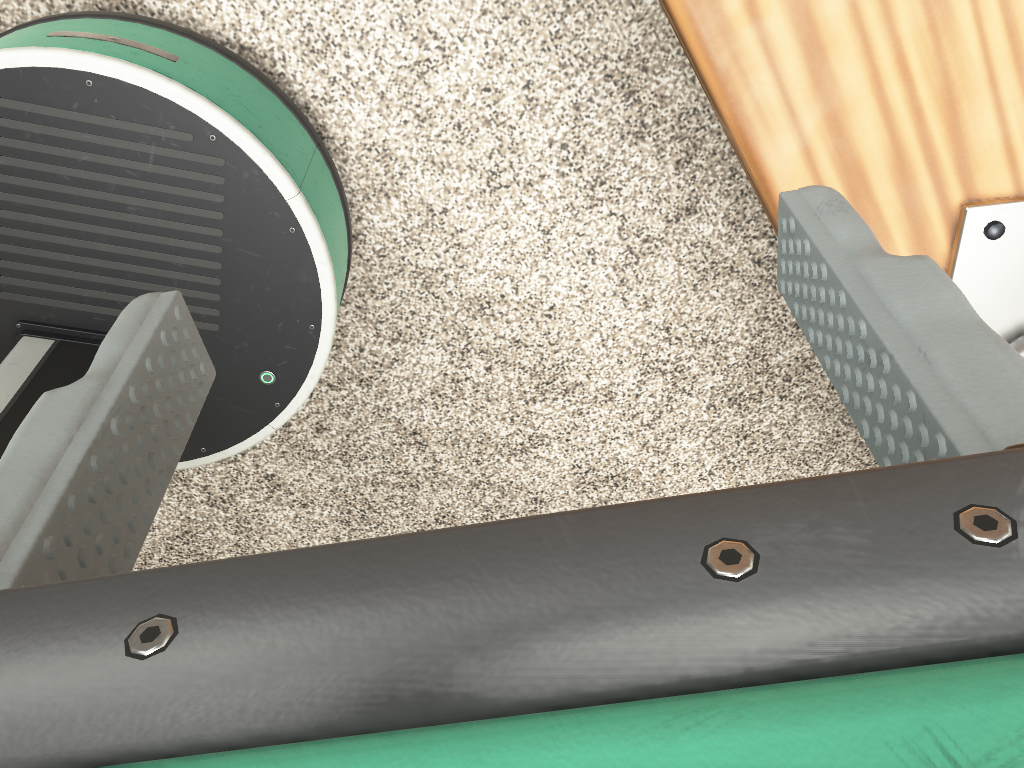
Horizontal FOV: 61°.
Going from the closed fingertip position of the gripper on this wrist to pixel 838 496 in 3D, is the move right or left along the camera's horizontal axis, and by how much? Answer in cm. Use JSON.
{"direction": "right", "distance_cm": 3.4}

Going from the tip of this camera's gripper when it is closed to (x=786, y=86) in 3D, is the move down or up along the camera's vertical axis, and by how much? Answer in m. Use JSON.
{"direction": "up", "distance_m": 0.151}

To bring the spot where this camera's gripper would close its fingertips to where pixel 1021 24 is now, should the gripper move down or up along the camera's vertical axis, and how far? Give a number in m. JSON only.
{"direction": "up", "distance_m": 0.182}

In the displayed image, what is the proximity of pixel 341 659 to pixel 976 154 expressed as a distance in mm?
561

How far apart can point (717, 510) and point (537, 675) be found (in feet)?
0.073

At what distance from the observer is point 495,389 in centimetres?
150.3

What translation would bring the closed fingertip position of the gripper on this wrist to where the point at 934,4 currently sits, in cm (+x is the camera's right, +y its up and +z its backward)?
(23.7, 18.9, -30.7)

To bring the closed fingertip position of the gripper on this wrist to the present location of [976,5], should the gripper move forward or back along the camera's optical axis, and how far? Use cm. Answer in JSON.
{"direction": "forward", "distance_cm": 30.9}

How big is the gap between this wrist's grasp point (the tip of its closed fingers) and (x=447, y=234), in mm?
1195

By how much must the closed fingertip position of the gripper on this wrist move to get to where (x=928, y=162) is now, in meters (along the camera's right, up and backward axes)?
(0.258, 0.116, -0.358)

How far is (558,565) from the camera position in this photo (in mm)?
74

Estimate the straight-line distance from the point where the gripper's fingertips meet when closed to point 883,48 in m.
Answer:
0.419

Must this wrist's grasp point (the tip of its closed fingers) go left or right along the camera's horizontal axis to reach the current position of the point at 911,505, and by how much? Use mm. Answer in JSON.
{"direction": "right", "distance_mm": 40}

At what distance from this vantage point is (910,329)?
0.374 ft

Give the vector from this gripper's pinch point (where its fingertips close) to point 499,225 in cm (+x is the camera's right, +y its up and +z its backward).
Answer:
(-1.4, 22.7, -116.9)

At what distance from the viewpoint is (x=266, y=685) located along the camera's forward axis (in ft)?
0.227

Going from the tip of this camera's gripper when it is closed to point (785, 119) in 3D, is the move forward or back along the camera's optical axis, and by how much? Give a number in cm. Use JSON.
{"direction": "forward", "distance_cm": 33.8}

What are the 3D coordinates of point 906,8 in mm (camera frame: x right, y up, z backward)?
(216, 205, -471)

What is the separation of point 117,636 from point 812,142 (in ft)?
1.676

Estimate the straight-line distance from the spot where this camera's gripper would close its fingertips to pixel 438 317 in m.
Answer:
1.261
